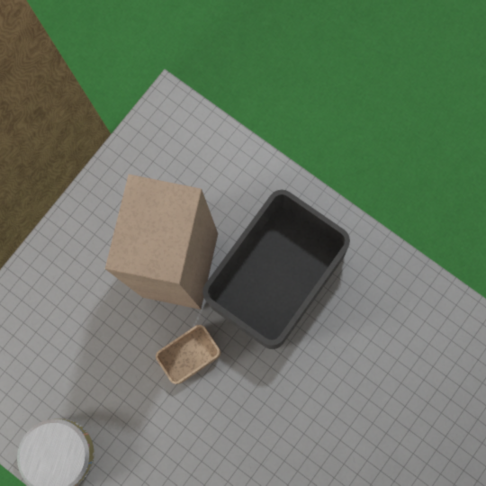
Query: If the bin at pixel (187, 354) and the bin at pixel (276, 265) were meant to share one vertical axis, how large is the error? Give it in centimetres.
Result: about 14.8 cm
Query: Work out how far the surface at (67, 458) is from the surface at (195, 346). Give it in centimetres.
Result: about 19.9 cm
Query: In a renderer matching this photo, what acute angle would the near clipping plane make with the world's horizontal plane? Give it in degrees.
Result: about 11 deg
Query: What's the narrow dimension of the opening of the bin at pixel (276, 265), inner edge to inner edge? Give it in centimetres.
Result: about 10.0 cm
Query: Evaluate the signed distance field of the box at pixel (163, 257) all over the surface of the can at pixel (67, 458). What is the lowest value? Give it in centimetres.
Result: about 17.1 cm
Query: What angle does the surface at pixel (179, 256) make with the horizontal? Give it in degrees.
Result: about 1 deg
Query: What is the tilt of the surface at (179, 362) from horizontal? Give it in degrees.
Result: about 0 deg
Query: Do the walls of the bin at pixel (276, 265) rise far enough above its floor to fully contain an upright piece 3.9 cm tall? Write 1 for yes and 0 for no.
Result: 1
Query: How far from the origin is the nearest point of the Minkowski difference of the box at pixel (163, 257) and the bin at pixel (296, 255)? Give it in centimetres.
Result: about 0.5 cm
